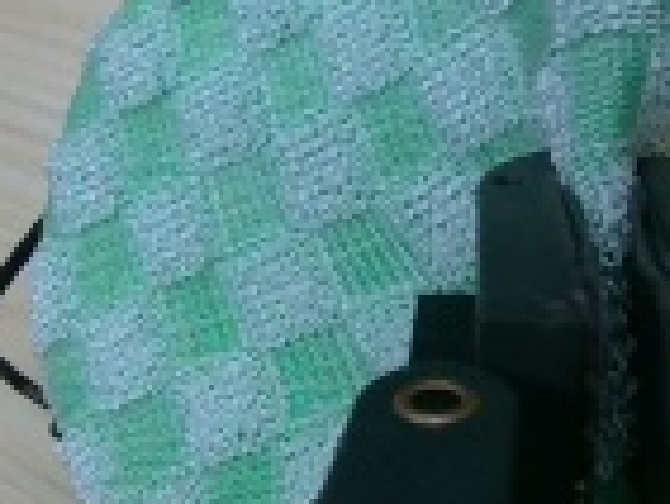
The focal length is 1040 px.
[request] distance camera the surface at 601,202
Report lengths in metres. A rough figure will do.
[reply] Approx. 0.10 m
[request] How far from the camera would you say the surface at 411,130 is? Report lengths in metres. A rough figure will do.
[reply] Approx. 0.12 m
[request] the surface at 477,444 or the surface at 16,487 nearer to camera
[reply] The surface at 477,444
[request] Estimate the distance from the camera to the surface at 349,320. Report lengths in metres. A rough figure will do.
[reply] Approx. 0.12 m
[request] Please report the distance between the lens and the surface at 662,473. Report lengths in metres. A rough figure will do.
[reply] Approx. 0.08 m
